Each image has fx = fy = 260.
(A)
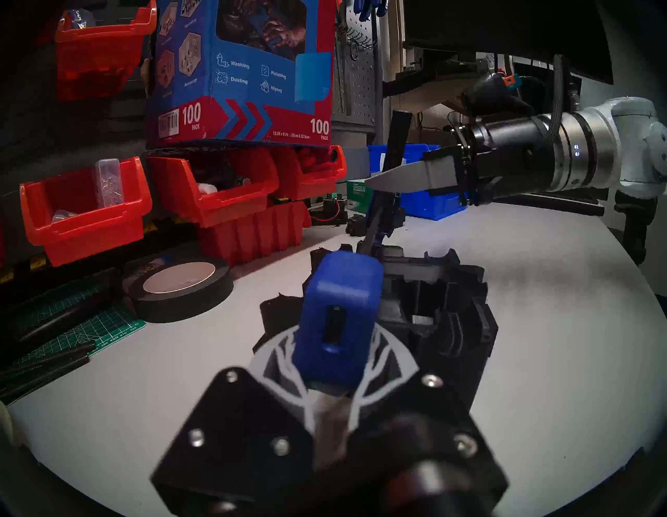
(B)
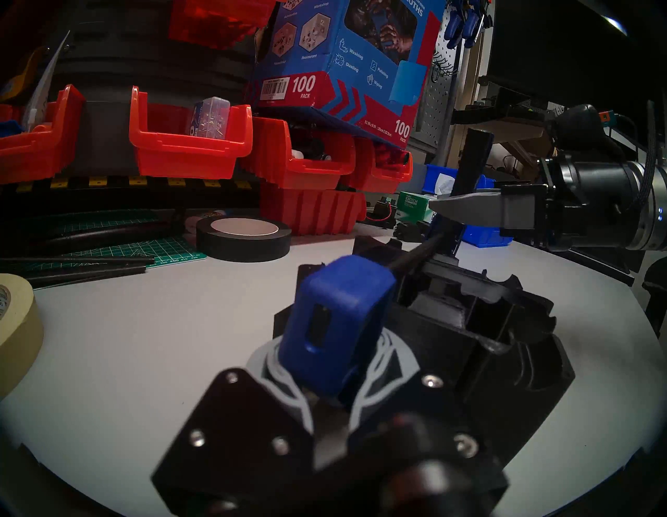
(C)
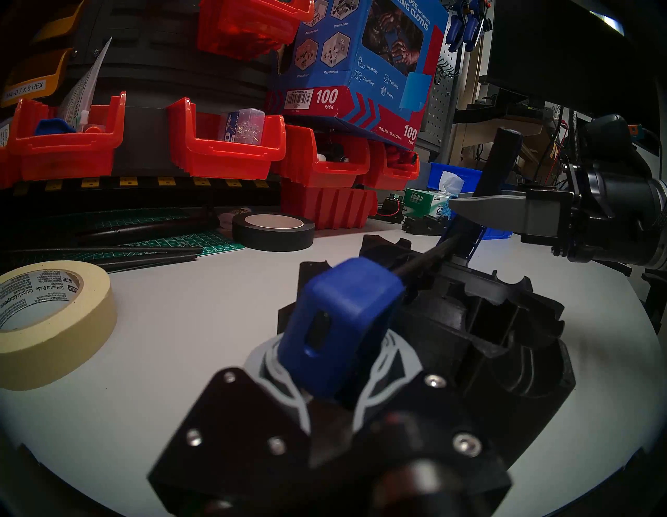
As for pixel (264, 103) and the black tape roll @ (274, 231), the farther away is pixel (264, 103).
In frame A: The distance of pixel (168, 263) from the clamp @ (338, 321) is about thirty-one centimetres.
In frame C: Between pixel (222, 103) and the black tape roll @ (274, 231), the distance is twenty-five centimetres.
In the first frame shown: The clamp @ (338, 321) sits nine centimetres from the camera.
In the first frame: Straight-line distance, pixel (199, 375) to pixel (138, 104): thirty-seven centimetres.
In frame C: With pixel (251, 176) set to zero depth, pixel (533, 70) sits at twenty-two centimetres.
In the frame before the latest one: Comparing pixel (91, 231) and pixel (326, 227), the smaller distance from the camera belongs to pixel (91, 231).
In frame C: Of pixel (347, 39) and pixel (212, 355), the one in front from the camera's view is pixel (212, 355).
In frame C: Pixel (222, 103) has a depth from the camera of thirty-seven centimetres.
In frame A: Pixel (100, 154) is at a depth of twenty-eight centimetres.
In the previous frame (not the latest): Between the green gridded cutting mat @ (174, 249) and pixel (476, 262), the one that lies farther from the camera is pixel (476, 262).
